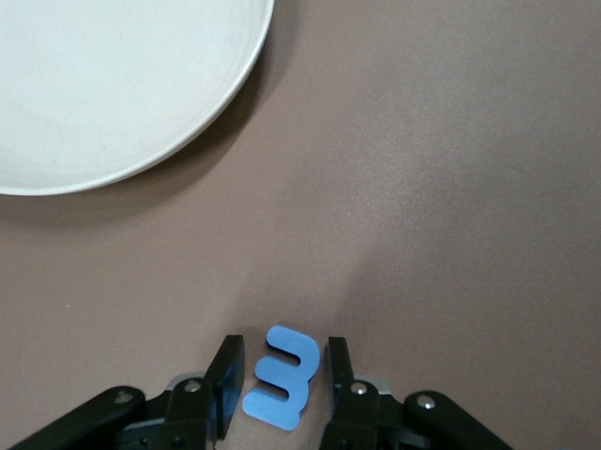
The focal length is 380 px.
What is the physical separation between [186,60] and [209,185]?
0.07m

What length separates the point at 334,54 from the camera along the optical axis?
0.19 metres

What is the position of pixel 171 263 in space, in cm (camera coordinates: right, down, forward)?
(-5.9, 1.8, 17.4)

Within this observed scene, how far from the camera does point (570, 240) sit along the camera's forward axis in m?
0.16

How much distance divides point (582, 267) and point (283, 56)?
171 millimetres

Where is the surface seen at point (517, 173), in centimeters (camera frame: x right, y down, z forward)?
(10.0, -2.4, 17.1)

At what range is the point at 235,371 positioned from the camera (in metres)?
0.15

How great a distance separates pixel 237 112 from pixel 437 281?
12.5 cm

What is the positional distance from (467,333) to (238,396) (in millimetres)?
100

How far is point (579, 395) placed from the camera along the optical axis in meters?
0.15

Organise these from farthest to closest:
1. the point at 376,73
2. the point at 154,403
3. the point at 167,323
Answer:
the point at 376,73 → the point at 167,323 → the point at 154,403

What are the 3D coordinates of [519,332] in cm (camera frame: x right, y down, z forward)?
(9.2, 4.5, 15.6)

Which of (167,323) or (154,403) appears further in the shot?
(167,323)

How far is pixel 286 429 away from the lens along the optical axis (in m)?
0.15

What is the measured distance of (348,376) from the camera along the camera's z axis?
126 mm

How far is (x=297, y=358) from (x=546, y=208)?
129mm

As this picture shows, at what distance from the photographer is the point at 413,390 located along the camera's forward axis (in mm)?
154

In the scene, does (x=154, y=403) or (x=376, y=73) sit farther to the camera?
(x=376, y=73)

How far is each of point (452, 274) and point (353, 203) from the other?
0.05 meters

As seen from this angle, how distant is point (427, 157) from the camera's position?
0.18m

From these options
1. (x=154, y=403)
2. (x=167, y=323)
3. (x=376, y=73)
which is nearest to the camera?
(x=154, y=403)

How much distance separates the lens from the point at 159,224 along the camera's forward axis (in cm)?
17.9

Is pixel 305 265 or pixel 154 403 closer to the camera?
pixel 154 403
